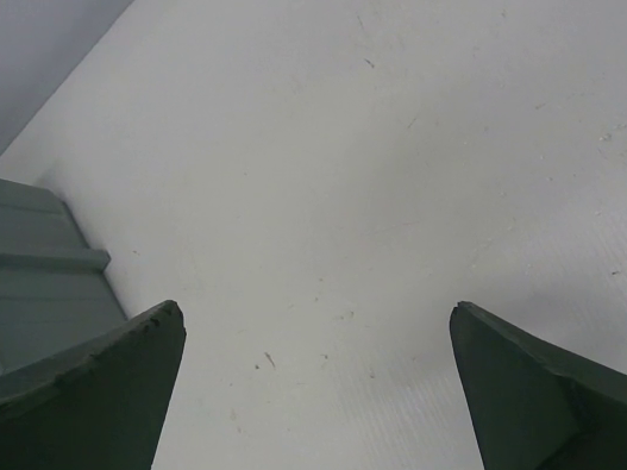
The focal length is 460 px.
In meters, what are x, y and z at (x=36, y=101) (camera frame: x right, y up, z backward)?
(-0.399, 0.191, -0.678)

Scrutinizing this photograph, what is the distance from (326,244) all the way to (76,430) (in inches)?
12.04

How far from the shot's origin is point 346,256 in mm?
372

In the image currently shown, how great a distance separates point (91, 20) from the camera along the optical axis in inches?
23.71

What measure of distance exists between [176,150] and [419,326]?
1.040 feet

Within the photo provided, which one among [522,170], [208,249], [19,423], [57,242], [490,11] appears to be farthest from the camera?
[57,242]

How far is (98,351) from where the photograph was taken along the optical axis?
99mm

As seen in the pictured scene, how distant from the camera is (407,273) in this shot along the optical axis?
1.125ft

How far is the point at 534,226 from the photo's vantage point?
0.300m

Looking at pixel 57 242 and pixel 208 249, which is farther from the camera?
pixel 57 242

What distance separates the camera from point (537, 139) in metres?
0.308

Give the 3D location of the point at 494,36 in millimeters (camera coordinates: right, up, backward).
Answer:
(129, 142, -333)

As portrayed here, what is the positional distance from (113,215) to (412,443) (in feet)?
1.347

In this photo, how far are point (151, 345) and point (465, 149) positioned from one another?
27.5cm

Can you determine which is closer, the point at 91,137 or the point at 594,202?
the point at 594,202

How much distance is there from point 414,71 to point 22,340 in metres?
0.389

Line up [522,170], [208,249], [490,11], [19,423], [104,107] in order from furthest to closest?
[104,107] > [208,249] > [490,11] > [522,170] > [19,423]

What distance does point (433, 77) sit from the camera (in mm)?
353

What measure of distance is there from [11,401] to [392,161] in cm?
32.2

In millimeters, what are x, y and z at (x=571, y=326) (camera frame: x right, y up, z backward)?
(160, -57, -280)

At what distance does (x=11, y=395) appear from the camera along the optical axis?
74 millimetres

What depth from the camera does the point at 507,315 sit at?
30.1 cm

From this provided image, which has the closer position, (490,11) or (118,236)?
(490,11)
